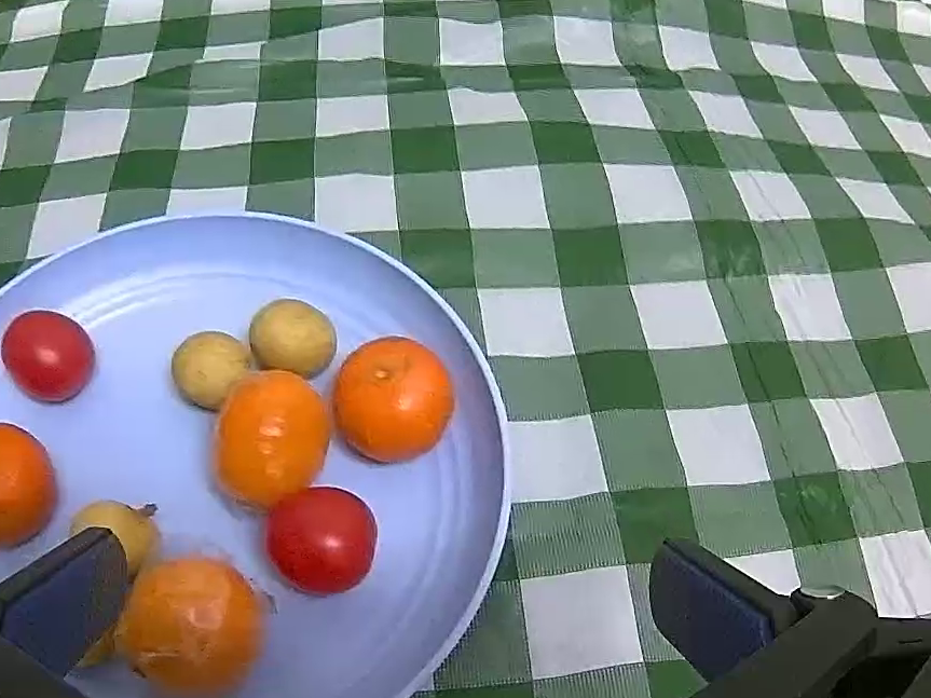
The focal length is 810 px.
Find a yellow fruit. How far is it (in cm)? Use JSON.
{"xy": [290, 334], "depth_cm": 26.1}
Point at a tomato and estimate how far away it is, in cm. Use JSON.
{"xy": [320, 534], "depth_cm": 21.6}
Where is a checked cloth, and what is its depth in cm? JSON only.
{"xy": [740, 3], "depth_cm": 40.5}
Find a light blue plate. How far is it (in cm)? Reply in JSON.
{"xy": [344, 656], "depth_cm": 21.5}
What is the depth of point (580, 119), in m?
0.35
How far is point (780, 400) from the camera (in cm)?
27.1
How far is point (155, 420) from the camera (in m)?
0.26
